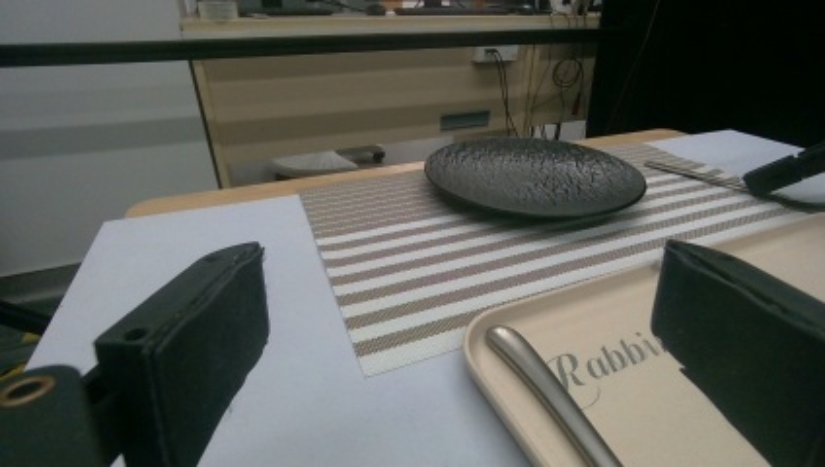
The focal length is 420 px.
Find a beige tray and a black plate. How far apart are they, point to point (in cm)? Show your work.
Beige tray: pixel (582, 323), depth ~ 24.5 cm
Black plate: pixel (534, 178), depth ~ 42.3 cm
Offset across the image ~ 11.0 cm
Depth offset = 42.3 - 24.5 = 17.8 cm
Distance = sqrt(offset across the image**2 + depth offset**2) = sqrt(11.0**2 + 17.8**2) = 20.9 cm
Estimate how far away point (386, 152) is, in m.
2.238
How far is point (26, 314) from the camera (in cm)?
105.1
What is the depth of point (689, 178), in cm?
45.6
